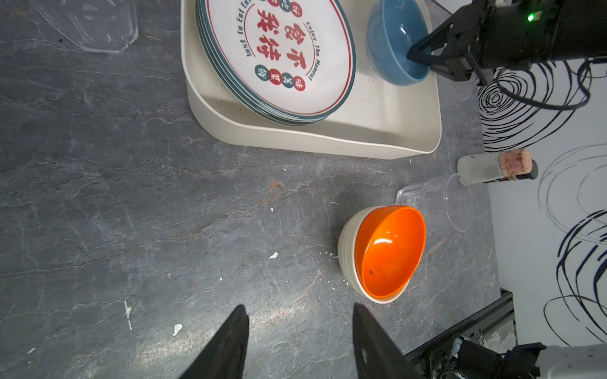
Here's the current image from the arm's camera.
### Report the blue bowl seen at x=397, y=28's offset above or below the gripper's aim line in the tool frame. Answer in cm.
Shift 15.2 centimetres up.

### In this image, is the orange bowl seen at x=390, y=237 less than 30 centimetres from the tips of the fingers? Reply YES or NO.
YES

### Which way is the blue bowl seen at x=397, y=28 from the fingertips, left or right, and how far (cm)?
It's 14.7 centimetres right.

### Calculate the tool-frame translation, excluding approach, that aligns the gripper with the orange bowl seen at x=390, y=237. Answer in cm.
Go 12.6 centimetres right and 9.4 centimetres down.

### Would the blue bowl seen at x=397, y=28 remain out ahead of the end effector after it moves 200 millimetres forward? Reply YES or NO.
YES

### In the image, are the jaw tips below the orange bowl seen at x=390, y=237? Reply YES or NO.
YES.

